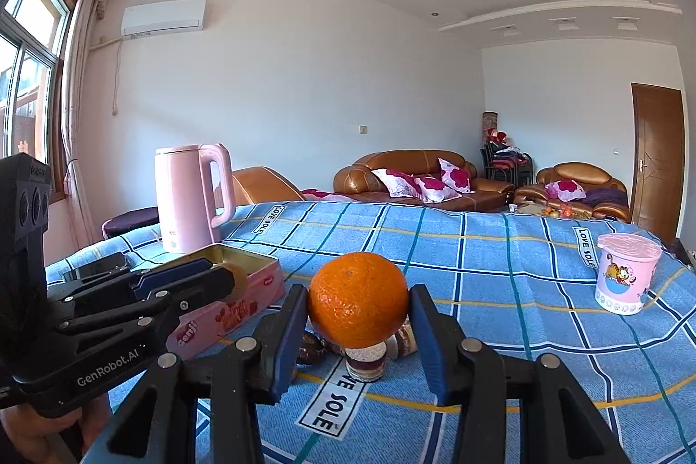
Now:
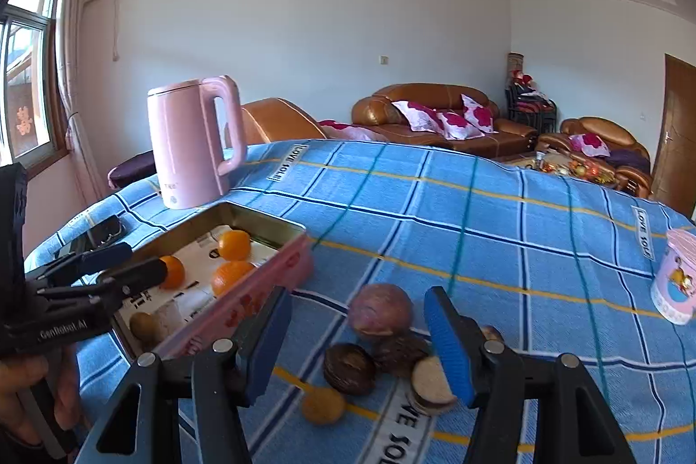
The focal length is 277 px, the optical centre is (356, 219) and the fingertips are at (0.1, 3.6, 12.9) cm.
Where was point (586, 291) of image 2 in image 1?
[517, 298]
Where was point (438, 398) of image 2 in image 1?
[371, 370]
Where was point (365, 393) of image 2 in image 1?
[314, 365]
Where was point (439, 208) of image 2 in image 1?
[389, 249]
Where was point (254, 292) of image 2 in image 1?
[238, 299]
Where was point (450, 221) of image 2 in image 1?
[397, 258]
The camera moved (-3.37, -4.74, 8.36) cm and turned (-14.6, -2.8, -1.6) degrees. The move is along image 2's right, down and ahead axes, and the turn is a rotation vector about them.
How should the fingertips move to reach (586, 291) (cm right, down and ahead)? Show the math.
Match in image 1: (517, 298)
Lens distortion: too large to triangulate
Estimated depth ≈ 20.9 cm
Right of the camera ≈ 24.4 cm
Down from the camera ≈ 7.7 cm
Offset = (right, down, depth) - fingertips = (24.4, 7.7, 20.9) - (0.1, 3.6, 12.9) = (24.3, 4.1, 8.0) cm
If I closed now, would that point be between the fingertips? no
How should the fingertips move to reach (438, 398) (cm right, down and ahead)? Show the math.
Match in image 1: (371, 370)
Lens distortion: too large to triangulate
Estimated depth ≈ 12.9 cm
Right of the camera ≈ 4.7 cm
Down from the camera ≈ 10.3 cm
Offset = (right, down, depth) - fingertips = (4.7, 10.3, 12.9) - (0.1, 3.6, 12.9) = (4.6, 6.7, 0.0) cm
If I closed now, would that point be between the fingertips? no
